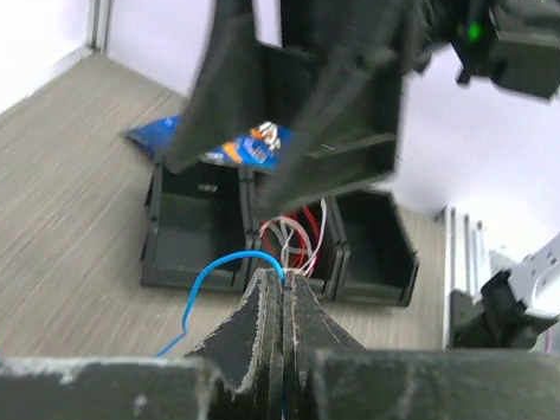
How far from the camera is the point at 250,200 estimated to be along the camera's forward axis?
0.597m

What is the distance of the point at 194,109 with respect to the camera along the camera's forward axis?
264mm

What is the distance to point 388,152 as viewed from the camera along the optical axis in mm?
242

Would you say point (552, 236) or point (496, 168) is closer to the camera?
point (496, 168)

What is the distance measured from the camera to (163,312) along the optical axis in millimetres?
539

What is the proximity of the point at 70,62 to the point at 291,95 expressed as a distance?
0.650 meters

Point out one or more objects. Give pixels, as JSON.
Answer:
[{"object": "thin blue cable", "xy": [223, 260]}]

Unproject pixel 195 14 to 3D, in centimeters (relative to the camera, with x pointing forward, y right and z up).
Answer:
(79.0, -14.1, 32.8)

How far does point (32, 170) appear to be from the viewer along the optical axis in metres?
0.609

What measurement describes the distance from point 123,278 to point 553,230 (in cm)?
77.0

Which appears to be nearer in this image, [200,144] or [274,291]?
[274,291]

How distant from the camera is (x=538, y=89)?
1.017ft

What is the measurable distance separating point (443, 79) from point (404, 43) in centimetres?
58.8

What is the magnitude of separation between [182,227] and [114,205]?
9.4 centimetres

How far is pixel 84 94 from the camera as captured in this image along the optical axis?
2.451ft

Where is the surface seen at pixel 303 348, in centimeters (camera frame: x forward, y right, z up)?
(8.2, 0.4, -2.5)

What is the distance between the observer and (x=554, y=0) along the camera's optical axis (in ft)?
0.968

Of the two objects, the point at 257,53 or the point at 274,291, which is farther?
the point at 257,53
